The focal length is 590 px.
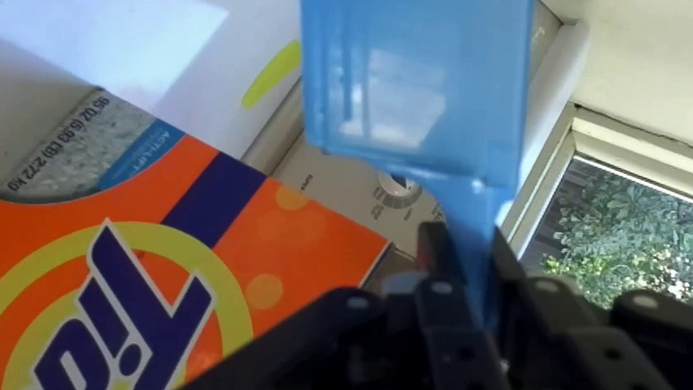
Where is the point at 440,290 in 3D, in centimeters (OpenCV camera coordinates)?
(2.0, 2.0, 12.5)

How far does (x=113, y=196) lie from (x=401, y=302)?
0.634 feet

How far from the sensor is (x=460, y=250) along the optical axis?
15.4 cm

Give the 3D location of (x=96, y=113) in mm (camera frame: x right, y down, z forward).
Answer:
(-128, -42, 305)

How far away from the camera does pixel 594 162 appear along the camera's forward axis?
0.872 meters

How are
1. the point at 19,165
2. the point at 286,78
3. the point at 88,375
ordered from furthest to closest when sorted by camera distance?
1. the point at 286,78
2. the point at 19,165
3. the point at 88,375

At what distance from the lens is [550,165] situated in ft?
2.685

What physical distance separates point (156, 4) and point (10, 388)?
20.7 cm

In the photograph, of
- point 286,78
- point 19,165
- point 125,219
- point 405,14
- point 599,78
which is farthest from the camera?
point 599,78

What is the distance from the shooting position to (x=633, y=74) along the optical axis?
2.385 feet

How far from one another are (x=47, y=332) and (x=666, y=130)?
0.776 m

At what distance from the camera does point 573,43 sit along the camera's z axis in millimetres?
597

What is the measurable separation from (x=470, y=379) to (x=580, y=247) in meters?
3.212

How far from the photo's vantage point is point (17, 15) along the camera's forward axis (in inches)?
10.40

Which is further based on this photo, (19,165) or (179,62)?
(179,62)

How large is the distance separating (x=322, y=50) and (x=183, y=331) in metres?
0.147

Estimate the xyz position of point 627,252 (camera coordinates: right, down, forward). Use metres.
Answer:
(1.337, 0.272, 2.827)

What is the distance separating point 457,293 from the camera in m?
0.125

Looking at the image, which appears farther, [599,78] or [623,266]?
[623,266]

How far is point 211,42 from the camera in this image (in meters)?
0.384

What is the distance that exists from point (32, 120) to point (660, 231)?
9.274 feet

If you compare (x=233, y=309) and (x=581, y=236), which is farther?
(x=581, y=236)

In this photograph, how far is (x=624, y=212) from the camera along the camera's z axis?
2.713 metres
